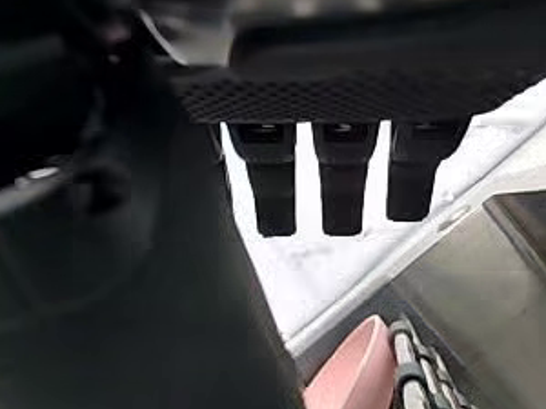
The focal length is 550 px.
Prompt: camera to the spot at x=368, y=273 longer than camera to the spot at x=534, y=26?
Response: Yes.

Prompt: Distance from camera: which is greater, the spot at x=273, y=375 or the spot at x=444, y=146?
Response: The spot at x=444, y=146.

Prompt: Checking: how far is the spot at x=459, y=104 from my camera right now?
Response: Approx. 8.2 centimeters.

Prompt: depth from camera for the spot at x=281, y=59
Response: Approx. 6.4 centimeters.

Prompt: What distance is the spot at x=273, y=284 from the camera at?
Response: Approx. 54.8 centimeters.

